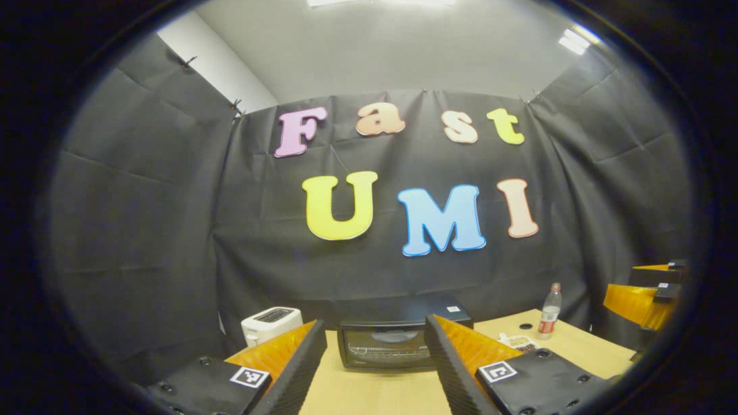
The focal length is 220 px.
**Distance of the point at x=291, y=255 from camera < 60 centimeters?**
No

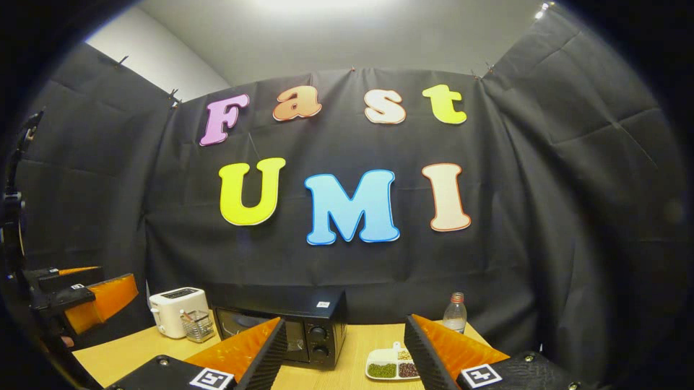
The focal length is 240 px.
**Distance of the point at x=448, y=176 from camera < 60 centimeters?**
No

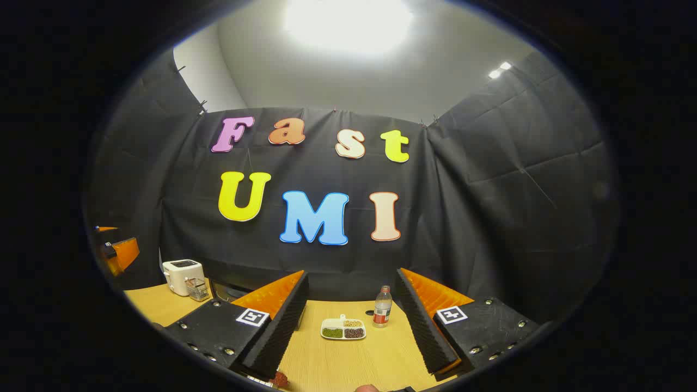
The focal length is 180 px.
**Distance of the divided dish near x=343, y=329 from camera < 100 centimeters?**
Yes

